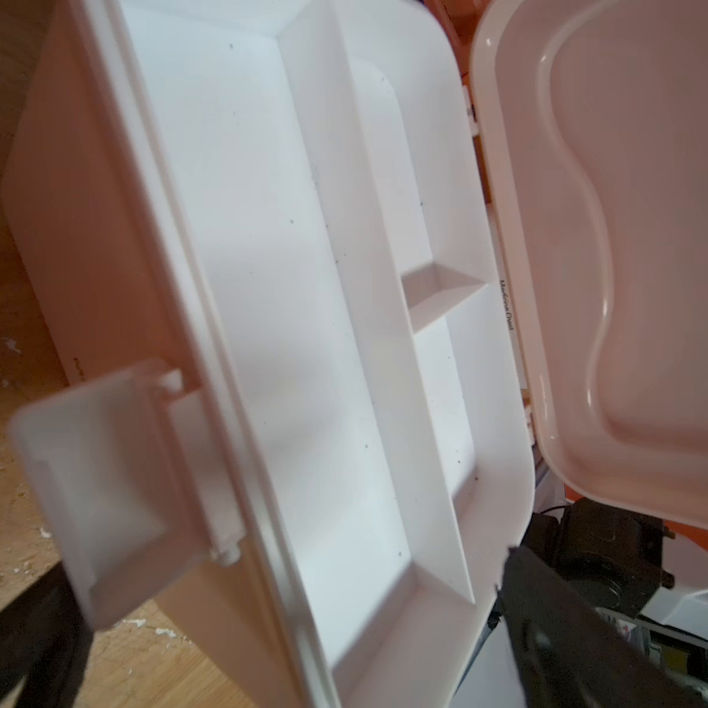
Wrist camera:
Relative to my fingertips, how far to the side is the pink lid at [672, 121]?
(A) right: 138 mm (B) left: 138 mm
(A)
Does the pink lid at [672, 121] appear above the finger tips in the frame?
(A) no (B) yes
(B)
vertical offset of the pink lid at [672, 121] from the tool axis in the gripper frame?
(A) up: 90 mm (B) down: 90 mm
(A)
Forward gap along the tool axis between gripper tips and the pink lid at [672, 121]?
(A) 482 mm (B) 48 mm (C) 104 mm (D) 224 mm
(C)
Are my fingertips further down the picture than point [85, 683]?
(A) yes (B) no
(B)
